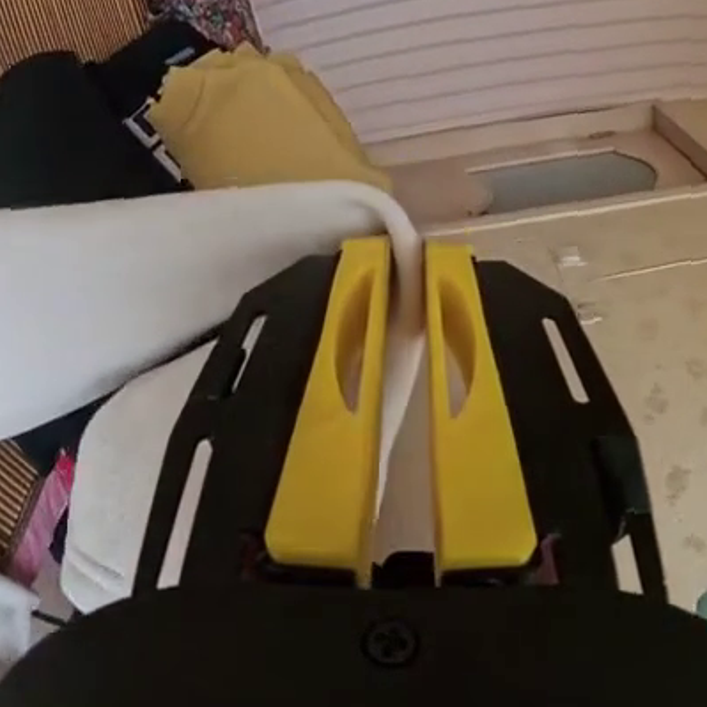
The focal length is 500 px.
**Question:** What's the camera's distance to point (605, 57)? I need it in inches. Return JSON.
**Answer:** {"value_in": 111.9}

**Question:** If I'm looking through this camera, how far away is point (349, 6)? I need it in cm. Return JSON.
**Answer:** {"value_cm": 274.5}

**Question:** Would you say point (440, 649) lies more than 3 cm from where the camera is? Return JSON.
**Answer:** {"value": true}

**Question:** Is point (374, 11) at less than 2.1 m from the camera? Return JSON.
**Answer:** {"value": false}

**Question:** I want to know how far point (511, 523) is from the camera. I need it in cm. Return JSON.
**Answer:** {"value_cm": 6.9}

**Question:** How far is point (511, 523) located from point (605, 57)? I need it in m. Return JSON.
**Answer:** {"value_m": 3.889}

